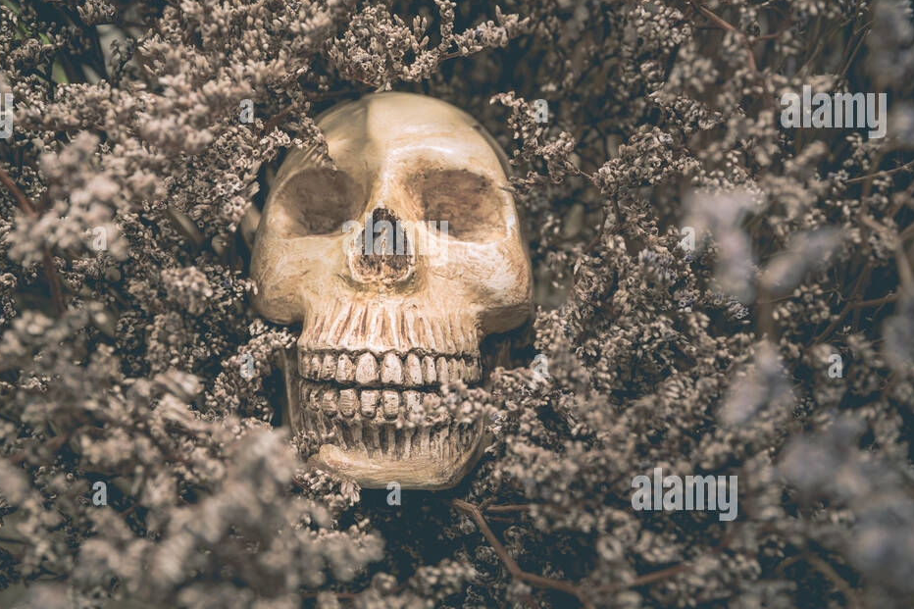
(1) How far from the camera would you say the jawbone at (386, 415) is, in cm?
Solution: 38.5 centimeters
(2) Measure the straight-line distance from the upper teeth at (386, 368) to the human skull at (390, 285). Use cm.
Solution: 4.0 centimeters
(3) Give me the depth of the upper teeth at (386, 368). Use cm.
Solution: 38.3 centimeters
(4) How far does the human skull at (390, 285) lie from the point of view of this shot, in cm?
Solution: 40.2 centimeters
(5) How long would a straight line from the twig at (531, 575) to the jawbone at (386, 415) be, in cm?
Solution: 9.0 centimeters
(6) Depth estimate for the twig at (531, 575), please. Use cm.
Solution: 37.8 centimeters
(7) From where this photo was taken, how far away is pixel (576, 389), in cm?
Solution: 38.6 centimeters
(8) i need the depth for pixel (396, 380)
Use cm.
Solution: 38.4 centimeters
